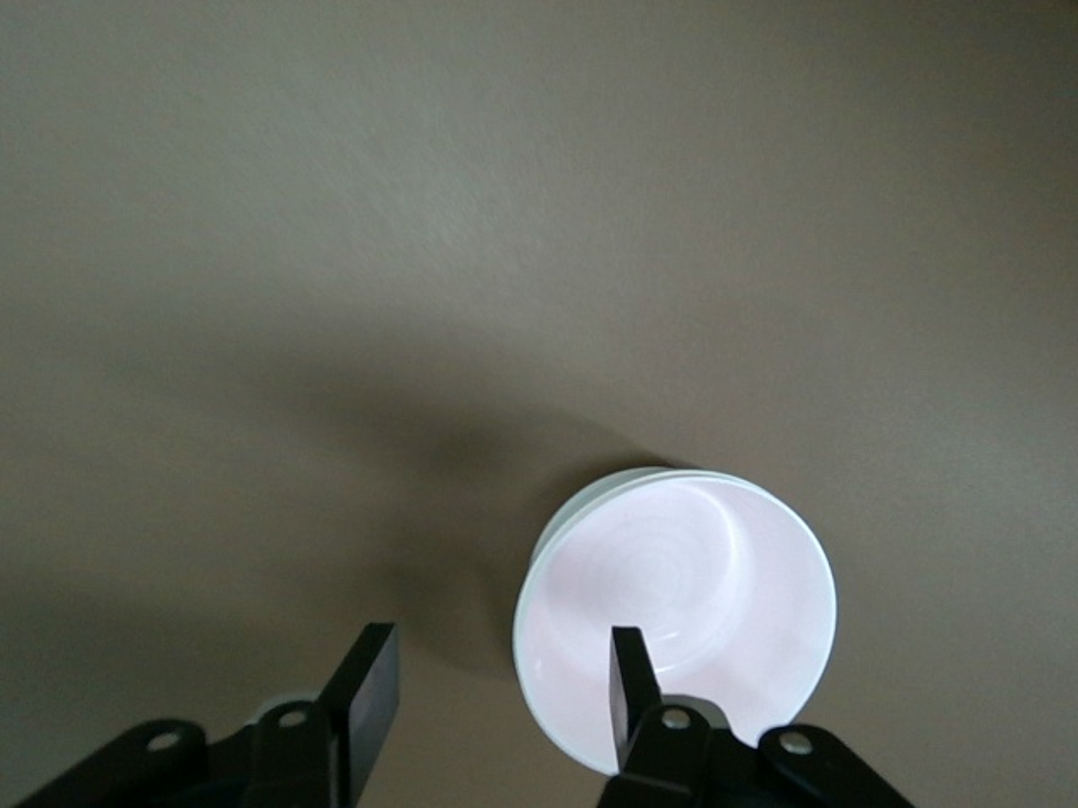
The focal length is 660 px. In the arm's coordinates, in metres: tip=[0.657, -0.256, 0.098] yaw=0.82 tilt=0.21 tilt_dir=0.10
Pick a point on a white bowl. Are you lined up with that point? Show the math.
White bowl: at (694, 556)
Spot straight below the gripper: (477, 507)
Offset right in the image ≈ 0.090 m
Offset up in the image ≈ -0.026 m
Image right, in the arm's axes = (cos(yaw), sin(yaw)) = (cos(0.82), sin(0.82)) = (0.682, 0.731)
Image up, in the arm's axes = (-sin(yaw), cos(yaw)) = (-0.731, 0.682)
Move = offset right × image right + offset up × image up = 0.090 × (0.682, 0.731) + (-0.026) × (-0.731, 0.682) = (0.080, 0.048) m
Target = tip + move = (0.657, -0.256) + (0.080, 0.048) = (0.737, -0.208) m
Distance to move = √(0.080² + 0.048²) = 0.093 m
Lined up (within 0.02 m)? 0.093 ≥ 0.02, so no
